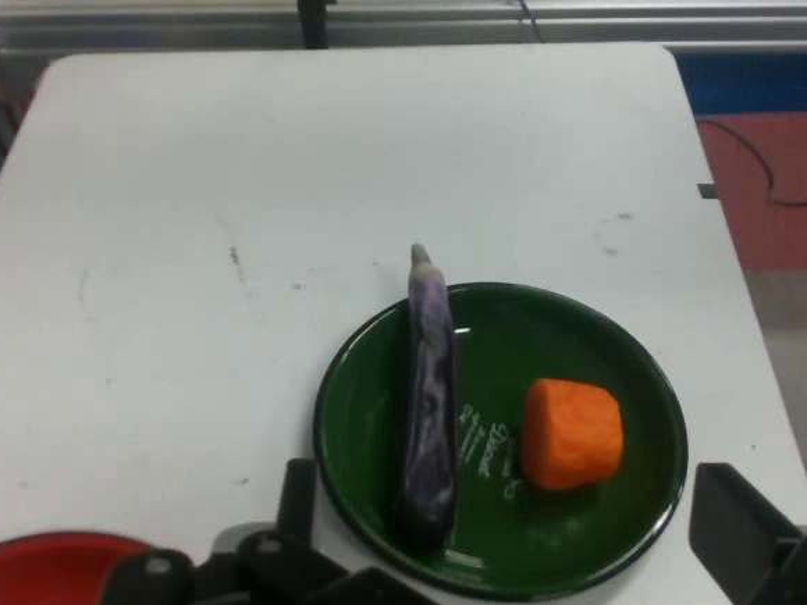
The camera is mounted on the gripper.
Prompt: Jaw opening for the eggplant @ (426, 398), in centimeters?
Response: about 3.0cm

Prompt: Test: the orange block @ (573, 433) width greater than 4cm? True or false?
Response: true

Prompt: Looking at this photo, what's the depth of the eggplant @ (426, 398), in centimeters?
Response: about 51.0cm

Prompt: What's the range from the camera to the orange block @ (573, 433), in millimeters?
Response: about 474mm

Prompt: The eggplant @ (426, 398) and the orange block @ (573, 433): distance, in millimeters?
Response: about 89mm

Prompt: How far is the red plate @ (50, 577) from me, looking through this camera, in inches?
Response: about 18.4in

